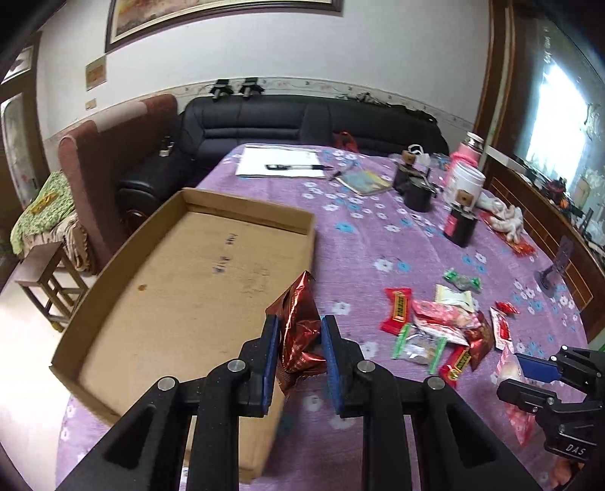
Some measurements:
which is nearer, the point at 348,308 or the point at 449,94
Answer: point at 348,308
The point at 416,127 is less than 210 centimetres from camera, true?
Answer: yes
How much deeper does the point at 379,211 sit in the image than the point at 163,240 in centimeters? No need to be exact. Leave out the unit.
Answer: 12
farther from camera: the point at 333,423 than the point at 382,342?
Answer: no
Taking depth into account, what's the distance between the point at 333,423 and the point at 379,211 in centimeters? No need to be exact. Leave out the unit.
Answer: 35
